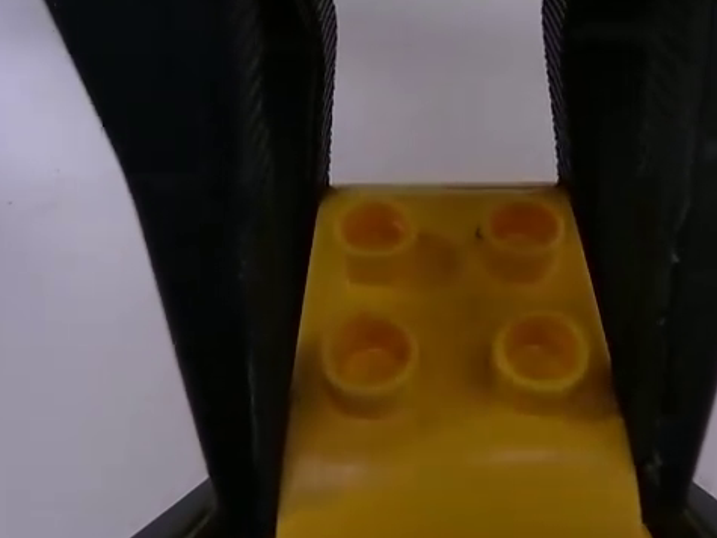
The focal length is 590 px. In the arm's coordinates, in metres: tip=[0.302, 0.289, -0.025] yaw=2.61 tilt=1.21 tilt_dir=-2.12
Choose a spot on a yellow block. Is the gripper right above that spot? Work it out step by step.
Yellow block: pixel (459, 494)
Spot straight below the gripper: (446, 496)
Gap right in the image ≈ 0.000 m
Gap up in the image ≈ -0.015 m
Image right, in the arm's axes = (cos(yaw), sin(yaw)) = (cos(2.61), sin(2.61)) = (-0.862, 0.507)
Image up, in the arm's axes = (-sin(yaw), cos(yaw)) = (-0.507, -0.862)
Move = gap right · image right + gap up · image up = 0.000 · (-0.862, 0.507) + (-0.015) · (-0.507, -0.862) = (0.008, 0.013) m
Target = tip + move = (0.302, 0.289) + (0.008, 0.013) = (0.310, 0.302) m
Length of the move = √(0.008² + 0.013²) = 0.015 m
Lined up (within 0.02 m)? 0.015 < 0.02, so yes
